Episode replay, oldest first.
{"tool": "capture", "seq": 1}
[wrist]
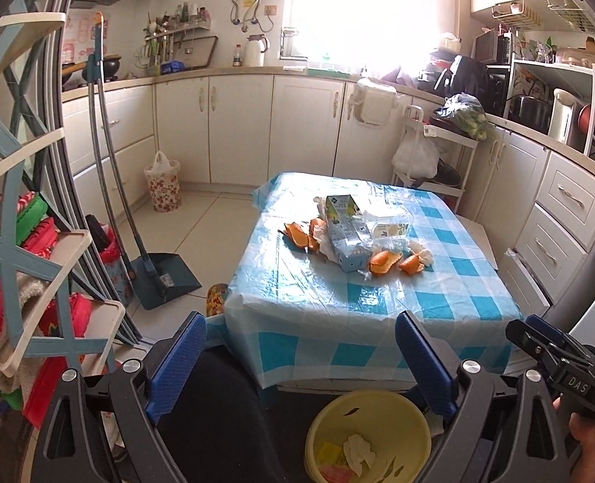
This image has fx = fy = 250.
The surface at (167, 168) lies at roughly 118.5 centimeters from the camera.
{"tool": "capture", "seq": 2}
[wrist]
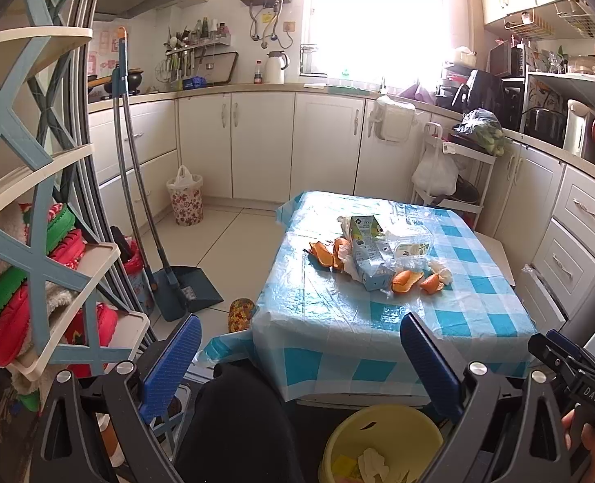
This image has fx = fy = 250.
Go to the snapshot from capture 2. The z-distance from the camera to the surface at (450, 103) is 111.8 centimeters.
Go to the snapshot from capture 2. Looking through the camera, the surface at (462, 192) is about 104.4 centimeters away.
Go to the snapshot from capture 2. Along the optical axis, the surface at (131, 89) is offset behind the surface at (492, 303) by 67.9 centimeters.
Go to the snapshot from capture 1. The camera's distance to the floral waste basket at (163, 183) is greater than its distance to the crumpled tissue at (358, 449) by 75.8 centimeters.
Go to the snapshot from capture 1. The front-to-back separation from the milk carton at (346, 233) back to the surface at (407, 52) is 89.9 centimeters.
